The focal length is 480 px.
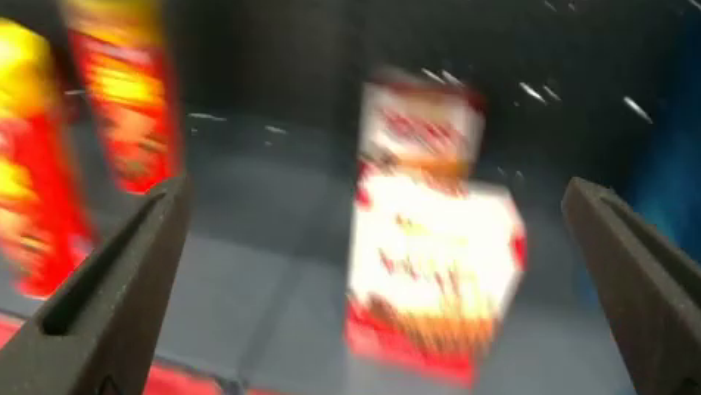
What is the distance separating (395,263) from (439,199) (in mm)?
54

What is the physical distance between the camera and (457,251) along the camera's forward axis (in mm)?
323

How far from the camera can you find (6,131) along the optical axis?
0.309m

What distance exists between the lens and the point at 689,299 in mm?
83

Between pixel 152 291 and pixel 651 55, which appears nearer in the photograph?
pixel 152 291

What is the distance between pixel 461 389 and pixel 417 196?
0.527 ft

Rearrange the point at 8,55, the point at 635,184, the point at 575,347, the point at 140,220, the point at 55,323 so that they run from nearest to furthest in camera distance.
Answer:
1. the point at 55,323
2. the point at 140,220
3. the point at 8,55
4. the point at 575,347
5. the point at 635,184

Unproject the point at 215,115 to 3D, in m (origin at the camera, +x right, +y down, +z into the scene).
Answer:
(-0.167, -0.102, 0.594)

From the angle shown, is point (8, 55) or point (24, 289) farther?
point (24, 289)

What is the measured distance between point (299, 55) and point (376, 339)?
0.312 metres

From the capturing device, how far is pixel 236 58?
1.779ft

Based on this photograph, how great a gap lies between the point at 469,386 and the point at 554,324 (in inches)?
4.38

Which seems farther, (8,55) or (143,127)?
(143,127)

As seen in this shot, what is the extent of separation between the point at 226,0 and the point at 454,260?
0.366 m

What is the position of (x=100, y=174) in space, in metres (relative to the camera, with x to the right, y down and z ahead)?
(-0.285, -0.026, 0.545)

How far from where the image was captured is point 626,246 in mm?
97

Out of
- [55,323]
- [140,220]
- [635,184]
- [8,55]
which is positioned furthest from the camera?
[635,184]

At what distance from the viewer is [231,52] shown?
54.0cm

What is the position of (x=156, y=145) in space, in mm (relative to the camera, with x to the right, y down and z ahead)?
(-198, -54, 488)

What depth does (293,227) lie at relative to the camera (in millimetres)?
503

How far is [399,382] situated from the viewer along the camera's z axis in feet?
1.218

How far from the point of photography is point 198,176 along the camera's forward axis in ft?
1.819

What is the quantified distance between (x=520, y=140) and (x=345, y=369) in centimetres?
31.7
